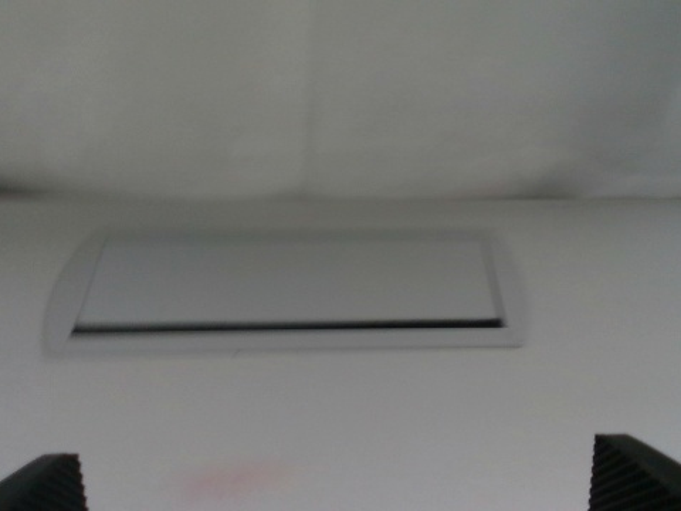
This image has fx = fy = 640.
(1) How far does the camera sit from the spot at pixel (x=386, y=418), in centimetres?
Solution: 40.4
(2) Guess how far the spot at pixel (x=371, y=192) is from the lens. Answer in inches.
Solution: 22.0
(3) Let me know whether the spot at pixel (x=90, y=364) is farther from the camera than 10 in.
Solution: yes
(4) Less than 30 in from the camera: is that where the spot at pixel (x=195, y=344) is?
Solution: yes
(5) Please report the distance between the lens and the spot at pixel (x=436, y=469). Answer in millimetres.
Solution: 378
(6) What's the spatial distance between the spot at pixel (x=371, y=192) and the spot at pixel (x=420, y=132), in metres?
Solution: 0.073
